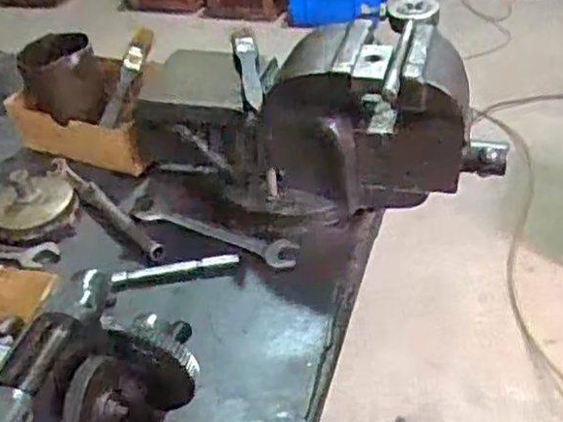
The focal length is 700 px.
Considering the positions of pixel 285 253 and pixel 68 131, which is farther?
pixel 68 131

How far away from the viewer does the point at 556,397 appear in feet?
3.791

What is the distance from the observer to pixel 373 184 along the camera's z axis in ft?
2.106

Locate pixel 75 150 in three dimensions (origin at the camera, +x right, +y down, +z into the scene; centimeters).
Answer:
(-21.2, -6.2, 75.6)

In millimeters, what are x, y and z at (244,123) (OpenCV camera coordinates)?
(-31, -75, 615)

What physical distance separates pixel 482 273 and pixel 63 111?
35.43 inches

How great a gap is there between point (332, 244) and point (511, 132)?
1.383 m

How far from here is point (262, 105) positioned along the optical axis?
59.8cm

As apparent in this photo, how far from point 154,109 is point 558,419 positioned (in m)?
0.869

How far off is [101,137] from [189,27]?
5.610 feet

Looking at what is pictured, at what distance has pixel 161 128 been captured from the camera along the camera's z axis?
2.140 ft

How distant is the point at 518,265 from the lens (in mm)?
1393

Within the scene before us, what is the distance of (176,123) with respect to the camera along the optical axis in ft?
2.059

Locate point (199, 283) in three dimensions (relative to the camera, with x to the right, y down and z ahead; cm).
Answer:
(-6.9, 6.2, 60.6)

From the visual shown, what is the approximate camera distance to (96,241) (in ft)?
2.150

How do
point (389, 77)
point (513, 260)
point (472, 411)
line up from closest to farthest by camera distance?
point (389, 77) → point (472, 411) → point (513, 260)

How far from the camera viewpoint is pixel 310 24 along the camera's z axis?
227.6cm

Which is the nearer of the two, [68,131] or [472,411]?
[68,131]

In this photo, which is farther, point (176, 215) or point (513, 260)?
point (513, 260)

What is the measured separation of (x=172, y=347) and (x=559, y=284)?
116.6 cm

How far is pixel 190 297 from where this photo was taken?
596 millimetres

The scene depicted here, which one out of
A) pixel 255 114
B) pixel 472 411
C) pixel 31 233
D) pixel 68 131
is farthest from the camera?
pixel 472 411

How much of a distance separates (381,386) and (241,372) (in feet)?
2.376
